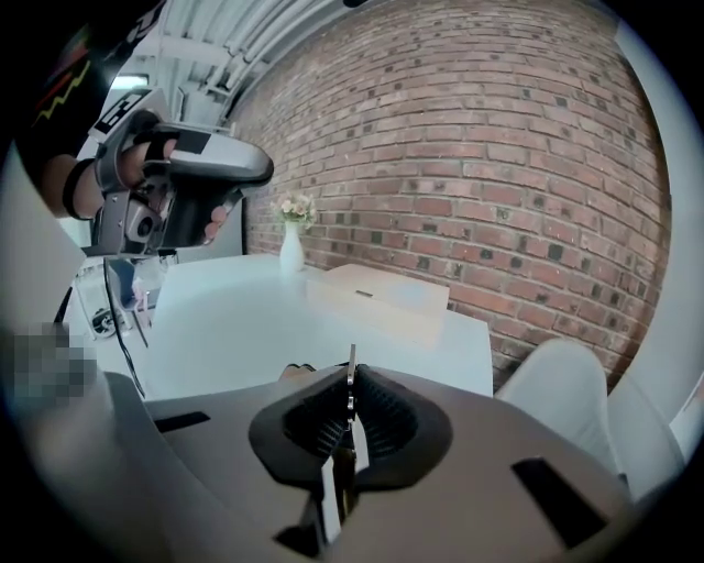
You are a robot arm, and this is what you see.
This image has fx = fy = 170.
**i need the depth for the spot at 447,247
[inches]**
About 17.9 inches.

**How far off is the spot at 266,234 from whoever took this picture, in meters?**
Depth: 1.071 meters.

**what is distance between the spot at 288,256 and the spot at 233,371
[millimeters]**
I get 542 millimeters.

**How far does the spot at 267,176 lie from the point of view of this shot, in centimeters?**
I'd estimate 11.5 centimeters.

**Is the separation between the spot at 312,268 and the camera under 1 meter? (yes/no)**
yes

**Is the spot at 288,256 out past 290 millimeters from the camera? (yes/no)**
yes

